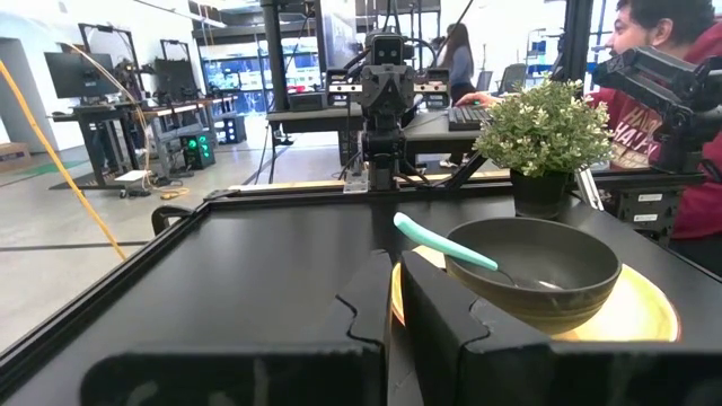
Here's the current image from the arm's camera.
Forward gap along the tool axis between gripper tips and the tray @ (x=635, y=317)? About 18.2 cm.
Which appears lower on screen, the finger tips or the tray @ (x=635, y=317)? The tray @ (x=635, y=317).
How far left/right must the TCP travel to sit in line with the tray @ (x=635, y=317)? Right by 23.9 cm.
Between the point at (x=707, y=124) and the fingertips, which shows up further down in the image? The fingertips.
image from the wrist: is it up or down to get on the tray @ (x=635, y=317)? Down.
